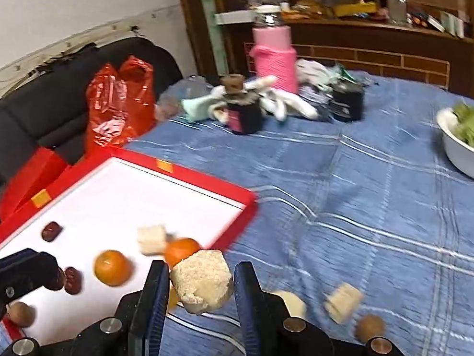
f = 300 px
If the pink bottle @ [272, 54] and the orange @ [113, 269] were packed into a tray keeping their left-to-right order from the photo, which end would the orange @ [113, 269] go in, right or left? left
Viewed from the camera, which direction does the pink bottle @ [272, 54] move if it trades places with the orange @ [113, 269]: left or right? left
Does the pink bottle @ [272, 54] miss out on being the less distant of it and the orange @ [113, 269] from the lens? yes
